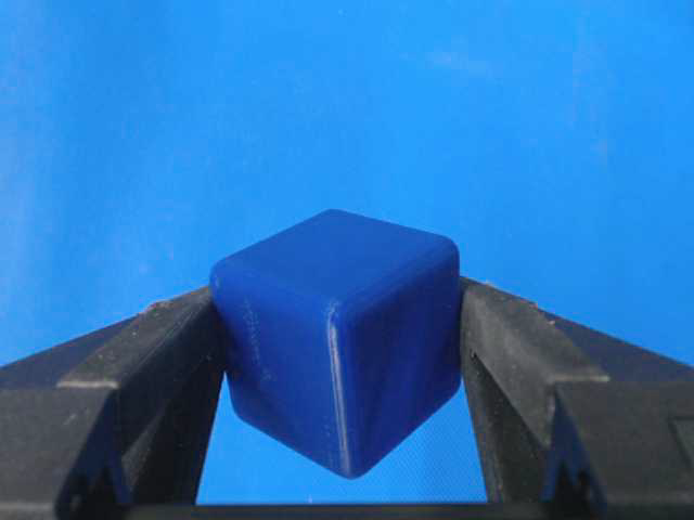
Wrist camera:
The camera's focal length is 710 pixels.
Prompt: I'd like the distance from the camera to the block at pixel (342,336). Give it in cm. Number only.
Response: 11.5

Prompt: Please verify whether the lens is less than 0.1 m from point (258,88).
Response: no

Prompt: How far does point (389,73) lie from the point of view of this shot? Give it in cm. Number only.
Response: 29.3

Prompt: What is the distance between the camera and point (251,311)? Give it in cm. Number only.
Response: 12.9

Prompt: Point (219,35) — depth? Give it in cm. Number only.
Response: 28.9

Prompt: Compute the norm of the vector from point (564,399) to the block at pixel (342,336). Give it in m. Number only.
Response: 0.039

